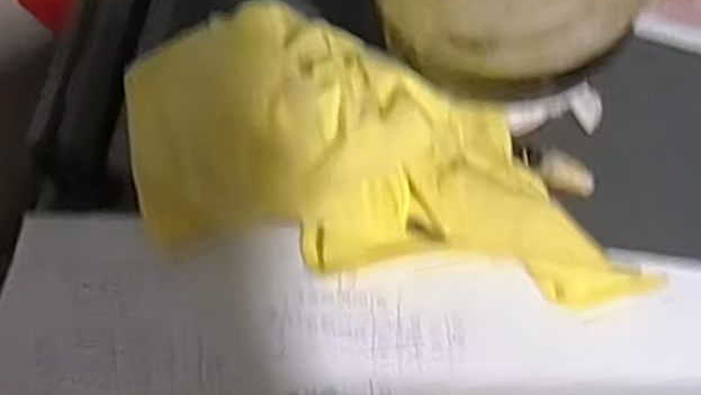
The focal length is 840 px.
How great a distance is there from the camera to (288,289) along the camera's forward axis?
0.406 m

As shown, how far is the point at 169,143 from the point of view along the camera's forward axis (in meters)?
0.407

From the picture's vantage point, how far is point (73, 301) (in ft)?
1.417

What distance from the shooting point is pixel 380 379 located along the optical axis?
386 mm

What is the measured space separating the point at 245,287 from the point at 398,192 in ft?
0.283

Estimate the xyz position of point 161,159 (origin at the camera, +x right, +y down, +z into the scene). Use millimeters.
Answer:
(-91, -19, 411)

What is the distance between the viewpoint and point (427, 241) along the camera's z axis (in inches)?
15.69

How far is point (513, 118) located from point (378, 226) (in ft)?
0.315

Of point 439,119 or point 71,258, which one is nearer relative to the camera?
point 439,119

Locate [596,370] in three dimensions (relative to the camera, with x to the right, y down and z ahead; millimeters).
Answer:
(113, 79, 385)

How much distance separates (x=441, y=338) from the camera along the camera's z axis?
1.281ft

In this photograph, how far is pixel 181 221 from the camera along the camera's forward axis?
41.4 centimetres

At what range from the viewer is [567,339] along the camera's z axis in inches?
15.26

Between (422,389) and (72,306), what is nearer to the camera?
(422,389)

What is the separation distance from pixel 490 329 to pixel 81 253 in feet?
0.693

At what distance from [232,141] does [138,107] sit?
6.9 cm

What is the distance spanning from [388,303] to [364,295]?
0.041 ft

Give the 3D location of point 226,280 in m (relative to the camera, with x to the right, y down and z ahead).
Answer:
(-0.059, 0.040, 0.410)

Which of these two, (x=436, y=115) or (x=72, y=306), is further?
(x=72, y=306)

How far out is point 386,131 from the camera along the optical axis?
36.4 centimetres

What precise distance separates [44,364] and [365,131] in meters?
0.197
